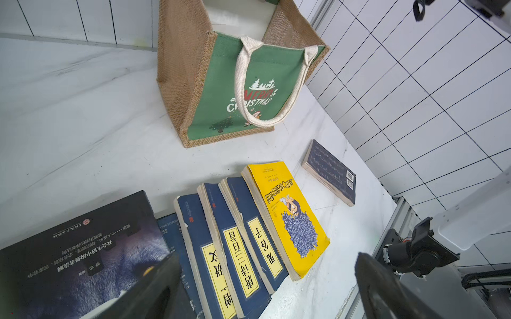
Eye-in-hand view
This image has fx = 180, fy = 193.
**Question:** If someone at the camera is told to take the rightmost of the two, which do they pick, the white handle or the dark book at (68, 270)?
1: the white handle 2: the dark book
**Answer:** 1

**Question:** If you read the image row by row starting at the bottom edge, which of the white handle or the dark book comes up first?
1: the dark book 2: the white handle
**Answer:** 1

**Question:** If someone pokes the left side of the dark book from the camera's perspective, does it slide closer or farther with respect to the white handle?
1: farther 2: closer
**Answer:** 2

